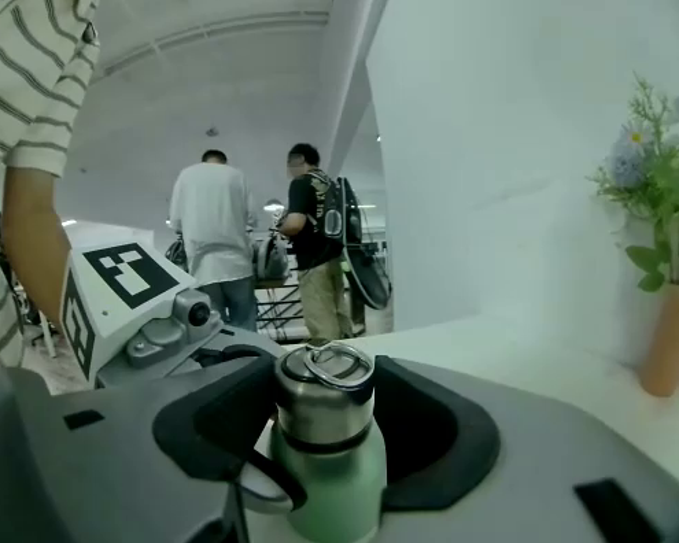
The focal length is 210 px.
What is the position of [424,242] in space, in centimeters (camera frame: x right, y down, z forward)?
(32.0, -10.7, 74.9)

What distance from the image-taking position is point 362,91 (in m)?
1.27

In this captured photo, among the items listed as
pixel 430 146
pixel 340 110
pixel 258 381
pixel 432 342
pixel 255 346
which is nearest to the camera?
pixel 258 381

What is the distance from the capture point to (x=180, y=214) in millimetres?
1049

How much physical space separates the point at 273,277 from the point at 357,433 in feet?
5.93

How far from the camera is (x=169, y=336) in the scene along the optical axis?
0.309 feet

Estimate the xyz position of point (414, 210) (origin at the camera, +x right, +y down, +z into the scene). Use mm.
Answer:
(305, -240, 789)

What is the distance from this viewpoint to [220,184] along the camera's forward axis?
107.9cm

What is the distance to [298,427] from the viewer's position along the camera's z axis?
0.09m

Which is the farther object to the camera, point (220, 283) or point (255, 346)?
point (220, 283)

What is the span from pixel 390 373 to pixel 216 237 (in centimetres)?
127.7

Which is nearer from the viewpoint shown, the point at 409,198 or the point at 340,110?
the point at 409,198

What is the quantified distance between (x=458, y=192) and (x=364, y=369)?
60.4 cm

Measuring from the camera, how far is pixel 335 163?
270.0 centimetres

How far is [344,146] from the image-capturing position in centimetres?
219.6

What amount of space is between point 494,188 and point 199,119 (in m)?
4.20

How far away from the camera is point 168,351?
0.298ft

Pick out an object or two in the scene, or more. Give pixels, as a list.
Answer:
- wire ring [335, 364]
